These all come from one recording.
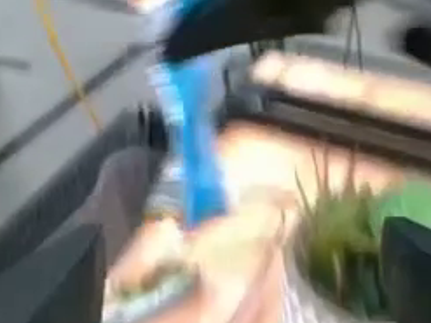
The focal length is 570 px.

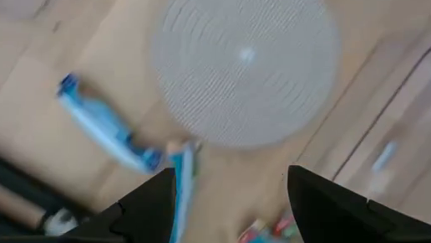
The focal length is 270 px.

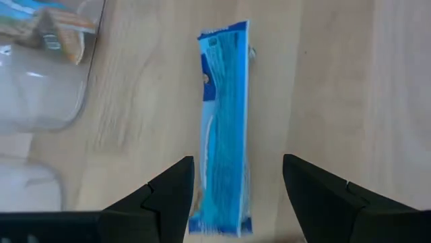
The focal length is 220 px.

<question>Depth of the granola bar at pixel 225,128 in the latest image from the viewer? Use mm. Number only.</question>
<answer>133</answer>
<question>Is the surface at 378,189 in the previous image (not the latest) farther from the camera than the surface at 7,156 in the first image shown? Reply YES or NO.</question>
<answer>NO</answer>
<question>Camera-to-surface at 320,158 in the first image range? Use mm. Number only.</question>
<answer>685</answer>
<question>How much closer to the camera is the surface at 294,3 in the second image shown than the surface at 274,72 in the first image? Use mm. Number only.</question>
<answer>548</answer>
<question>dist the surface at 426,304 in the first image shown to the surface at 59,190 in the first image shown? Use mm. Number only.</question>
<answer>976</answer>
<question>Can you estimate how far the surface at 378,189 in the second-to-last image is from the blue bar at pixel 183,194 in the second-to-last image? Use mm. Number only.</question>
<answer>244</answer>
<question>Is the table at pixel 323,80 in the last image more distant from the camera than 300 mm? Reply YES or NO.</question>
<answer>NO</answer>
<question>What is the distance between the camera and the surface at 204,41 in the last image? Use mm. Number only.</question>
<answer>139</answer>
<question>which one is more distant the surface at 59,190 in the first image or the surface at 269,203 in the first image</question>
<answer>surface at 59,190 in the first image</answer>
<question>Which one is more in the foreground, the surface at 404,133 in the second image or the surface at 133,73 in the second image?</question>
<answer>surface at 133,73 in the second image</answer>
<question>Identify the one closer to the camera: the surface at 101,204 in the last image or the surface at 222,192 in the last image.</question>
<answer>surface at 222,192 in the last image</answer>
